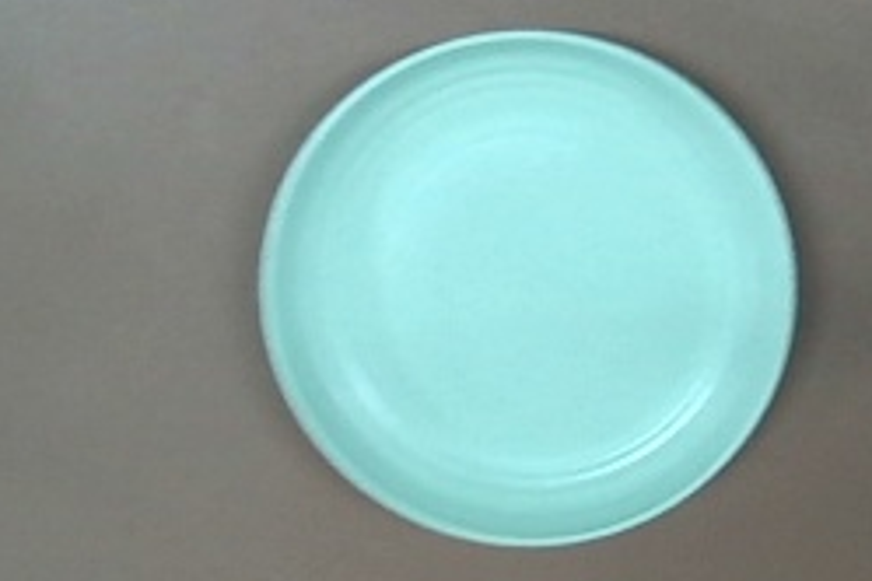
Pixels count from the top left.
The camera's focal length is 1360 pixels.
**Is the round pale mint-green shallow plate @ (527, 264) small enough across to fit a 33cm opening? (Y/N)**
Y

